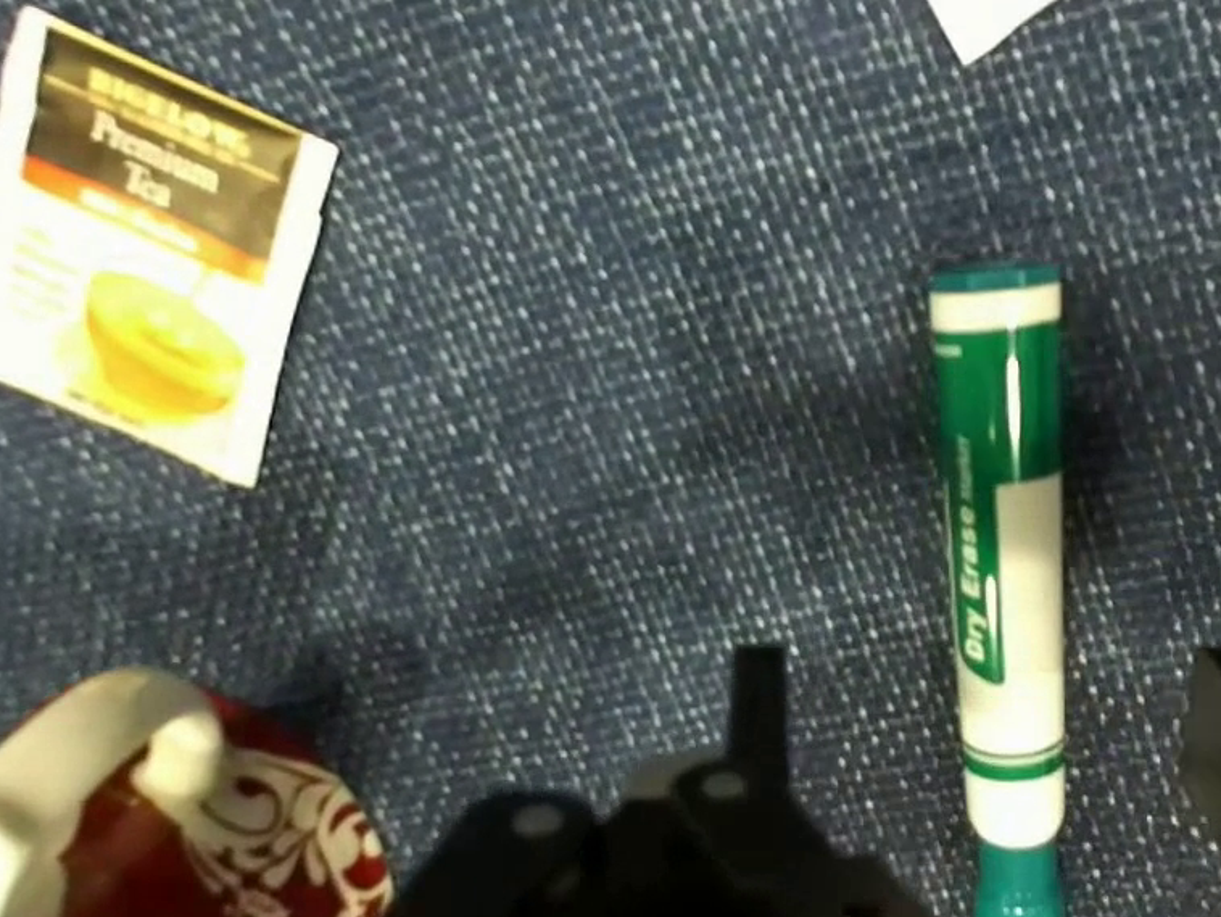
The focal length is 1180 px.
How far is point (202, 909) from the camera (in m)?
0.194
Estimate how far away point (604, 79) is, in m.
0.183
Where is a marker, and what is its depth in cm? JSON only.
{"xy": [993, 300], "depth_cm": 17.1}
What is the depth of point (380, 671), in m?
0.225
